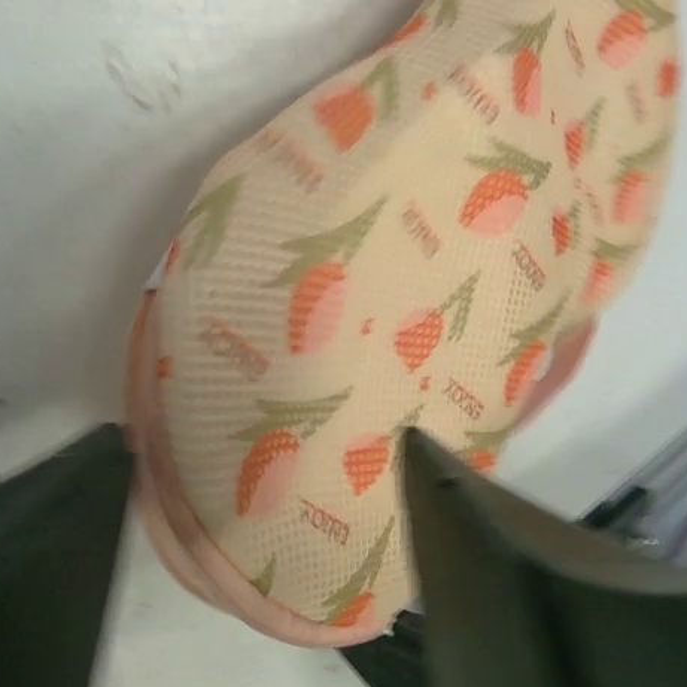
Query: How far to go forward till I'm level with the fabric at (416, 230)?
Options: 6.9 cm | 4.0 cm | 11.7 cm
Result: 6.9 cm
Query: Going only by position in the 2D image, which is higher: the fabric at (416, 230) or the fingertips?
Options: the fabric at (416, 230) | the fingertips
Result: the fabric at (416, 230)
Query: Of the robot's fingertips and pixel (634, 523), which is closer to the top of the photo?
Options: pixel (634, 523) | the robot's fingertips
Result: the robot's fingertips
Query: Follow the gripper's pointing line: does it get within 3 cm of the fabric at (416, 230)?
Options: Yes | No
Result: No
